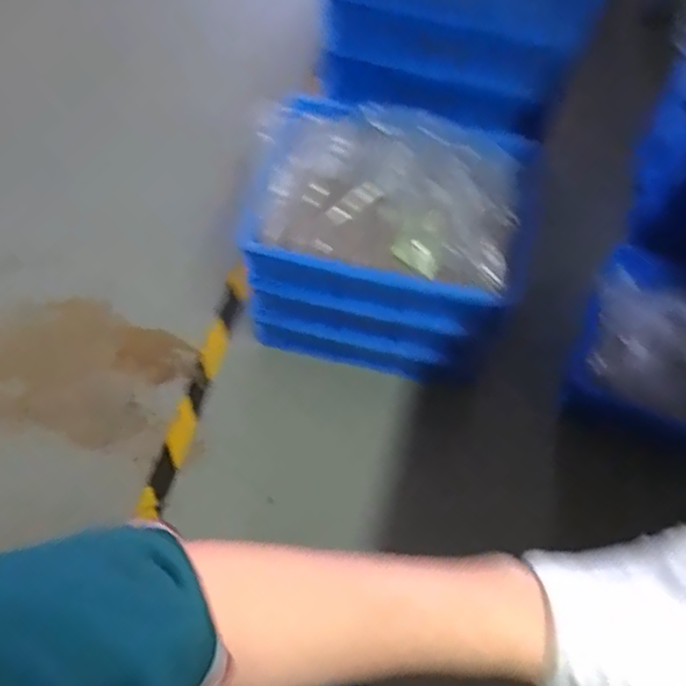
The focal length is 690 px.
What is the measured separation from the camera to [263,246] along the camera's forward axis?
3.091ft

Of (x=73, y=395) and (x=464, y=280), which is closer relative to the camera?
(x=464, y=280)

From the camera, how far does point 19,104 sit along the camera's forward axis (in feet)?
5.483

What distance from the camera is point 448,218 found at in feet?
3.264

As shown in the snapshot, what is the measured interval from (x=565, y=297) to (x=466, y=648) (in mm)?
938

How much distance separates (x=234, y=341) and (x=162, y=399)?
6.19 inches

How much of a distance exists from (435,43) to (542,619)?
0.971 m

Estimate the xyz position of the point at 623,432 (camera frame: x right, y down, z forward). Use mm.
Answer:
(448, 142, 1097)

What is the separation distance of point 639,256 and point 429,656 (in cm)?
101.5

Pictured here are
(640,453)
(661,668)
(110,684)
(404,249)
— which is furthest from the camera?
(640,453)

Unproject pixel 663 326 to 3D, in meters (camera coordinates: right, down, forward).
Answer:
(0.516, -0.026, 1.103)

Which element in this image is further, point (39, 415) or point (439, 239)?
point (39, 415)

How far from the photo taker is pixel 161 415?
1.164 m

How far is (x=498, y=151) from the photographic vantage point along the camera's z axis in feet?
3.587

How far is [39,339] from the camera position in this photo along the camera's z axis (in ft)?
3.984

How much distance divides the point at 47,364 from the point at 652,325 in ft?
3.357

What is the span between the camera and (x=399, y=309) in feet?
3.310

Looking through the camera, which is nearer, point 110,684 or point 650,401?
point 110,684

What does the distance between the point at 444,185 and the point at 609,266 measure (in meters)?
0.366

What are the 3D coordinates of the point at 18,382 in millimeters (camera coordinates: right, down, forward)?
(-559, 69, 1182)

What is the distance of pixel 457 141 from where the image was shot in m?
1.074

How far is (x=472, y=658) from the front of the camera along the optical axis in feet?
1.020

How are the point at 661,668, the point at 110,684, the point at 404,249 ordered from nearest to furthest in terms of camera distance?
1. the point at 110,684
2. the point at 661,668
3. the point at 404,249
